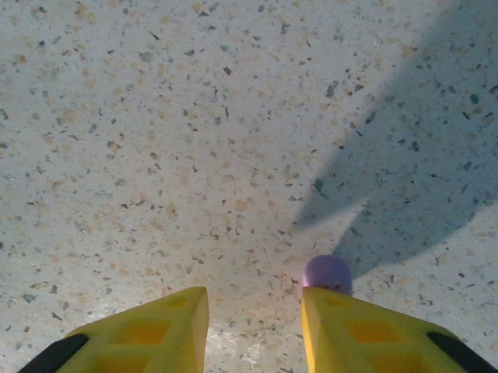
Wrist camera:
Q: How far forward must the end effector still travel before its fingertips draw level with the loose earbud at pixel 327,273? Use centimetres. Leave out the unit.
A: 1.0
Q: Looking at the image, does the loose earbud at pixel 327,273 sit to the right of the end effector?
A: Yes.
